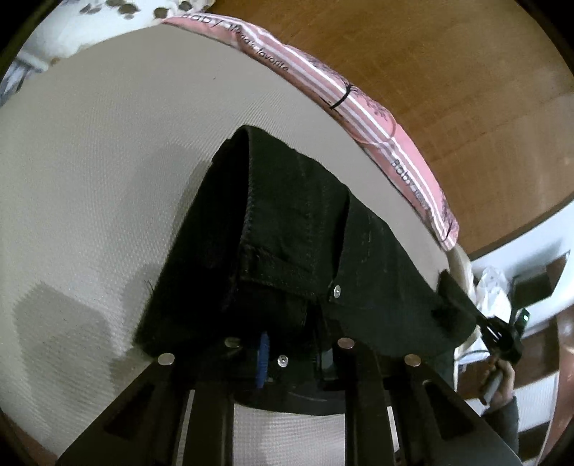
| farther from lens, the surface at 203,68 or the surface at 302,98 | The surface at 302,98 |
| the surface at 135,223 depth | 12.9 centimeters |
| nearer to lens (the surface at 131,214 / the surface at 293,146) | The surface at 131,214 |
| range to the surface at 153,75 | 17.0 centimeters |
